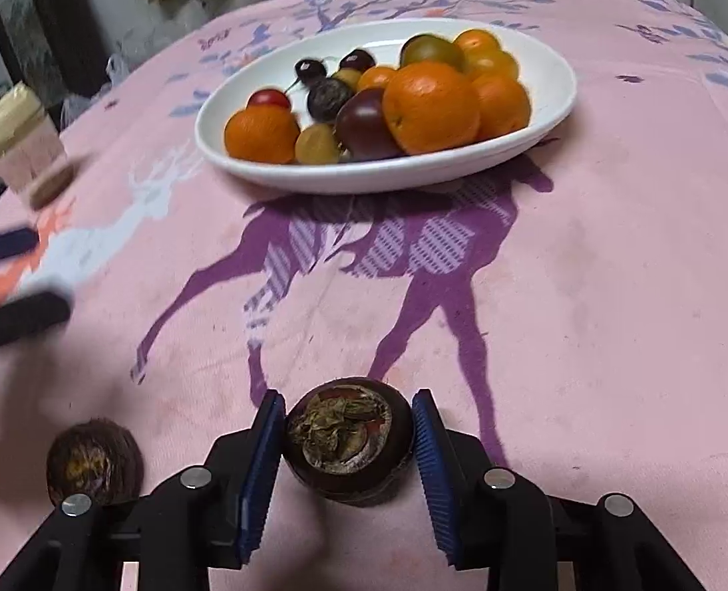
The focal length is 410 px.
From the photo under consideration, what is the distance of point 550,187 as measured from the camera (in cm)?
18.9

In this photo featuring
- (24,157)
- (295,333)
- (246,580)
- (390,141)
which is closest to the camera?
(246,580)

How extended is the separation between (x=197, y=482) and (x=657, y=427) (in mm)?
138

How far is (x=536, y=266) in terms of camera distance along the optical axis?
0.530ft

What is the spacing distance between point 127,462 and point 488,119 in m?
0.215

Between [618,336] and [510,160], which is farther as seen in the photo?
[510,160]

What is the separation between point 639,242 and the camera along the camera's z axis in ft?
0.511

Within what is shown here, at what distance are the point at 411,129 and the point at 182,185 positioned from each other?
0.580 feet

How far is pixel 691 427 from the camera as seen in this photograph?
0.102 meters

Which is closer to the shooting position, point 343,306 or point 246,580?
point 246,580

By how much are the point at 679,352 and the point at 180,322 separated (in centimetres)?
21.6

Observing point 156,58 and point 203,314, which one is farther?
point 156,58

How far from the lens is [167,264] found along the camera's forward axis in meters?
0.211

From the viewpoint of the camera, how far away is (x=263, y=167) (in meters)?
0.182

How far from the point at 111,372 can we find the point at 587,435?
0.668 ft

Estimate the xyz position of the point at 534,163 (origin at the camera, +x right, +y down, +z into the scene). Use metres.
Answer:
(0.093, -0.072, 0.202)

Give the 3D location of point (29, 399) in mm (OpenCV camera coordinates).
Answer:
(-187, 59, 168)

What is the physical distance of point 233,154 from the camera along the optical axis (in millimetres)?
208

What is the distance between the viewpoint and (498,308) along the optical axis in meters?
0.154

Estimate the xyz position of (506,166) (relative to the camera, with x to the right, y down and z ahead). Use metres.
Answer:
(0.077, -0.069, 0.204)

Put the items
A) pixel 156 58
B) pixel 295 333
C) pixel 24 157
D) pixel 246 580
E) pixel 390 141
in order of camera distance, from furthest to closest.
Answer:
pixel 156 58
pixel 24 157
pixel 390 141
pixel 295 333
pixel 246 580

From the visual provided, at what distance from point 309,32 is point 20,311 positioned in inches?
18.85

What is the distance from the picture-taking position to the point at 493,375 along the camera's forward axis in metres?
0.137
